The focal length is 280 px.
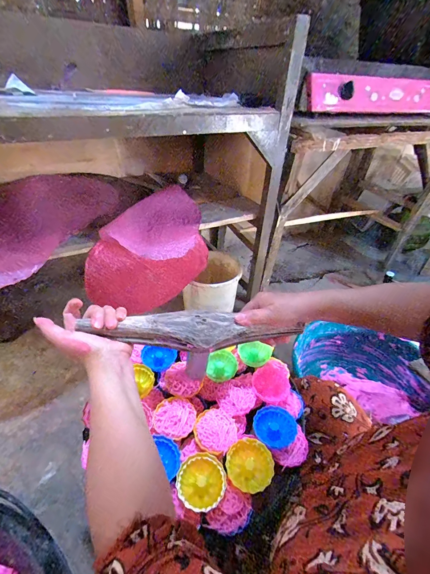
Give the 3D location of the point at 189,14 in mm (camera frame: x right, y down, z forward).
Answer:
(-96, -1033, 1052)

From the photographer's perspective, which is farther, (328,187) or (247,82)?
(328,187)

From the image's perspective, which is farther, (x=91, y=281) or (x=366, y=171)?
(x=366, y=171)

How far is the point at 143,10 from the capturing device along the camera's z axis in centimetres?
99.9

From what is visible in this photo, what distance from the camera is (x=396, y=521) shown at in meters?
0.21

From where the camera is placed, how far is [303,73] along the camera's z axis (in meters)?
0.74

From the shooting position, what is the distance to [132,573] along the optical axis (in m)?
0.21

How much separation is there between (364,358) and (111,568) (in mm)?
945

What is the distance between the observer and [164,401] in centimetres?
42.3

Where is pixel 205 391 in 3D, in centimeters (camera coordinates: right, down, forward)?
(-1.6, 17.6, 46.6)

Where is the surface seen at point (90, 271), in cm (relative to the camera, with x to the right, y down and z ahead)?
(-33.9, -4.3, 75.2)

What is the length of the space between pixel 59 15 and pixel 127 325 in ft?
3.85

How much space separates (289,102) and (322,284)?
91.5 cm

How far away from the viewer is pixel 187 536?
0.24 meters

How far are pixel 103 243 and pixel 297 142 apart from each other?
609 mm

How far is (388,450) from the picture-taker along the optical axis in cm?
28.5

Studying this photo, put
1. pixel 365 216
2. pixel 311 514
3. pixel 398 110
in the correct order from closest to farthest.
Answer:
pixel 311 514 < pixel 398 110 < pixel 365 216

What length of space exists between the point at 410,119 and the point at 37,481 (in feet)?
5.10

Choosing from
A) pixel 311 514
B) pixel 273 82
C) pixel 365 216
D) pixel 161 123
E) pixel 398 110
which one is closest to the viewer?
pixel 311 514

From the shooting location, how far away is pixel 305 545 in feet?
0.82

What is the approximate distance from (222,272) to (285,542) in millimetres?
956

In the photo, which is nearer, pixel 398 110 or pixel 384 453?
pixel 384 453

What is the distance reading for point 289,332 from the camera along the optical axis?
414 mm
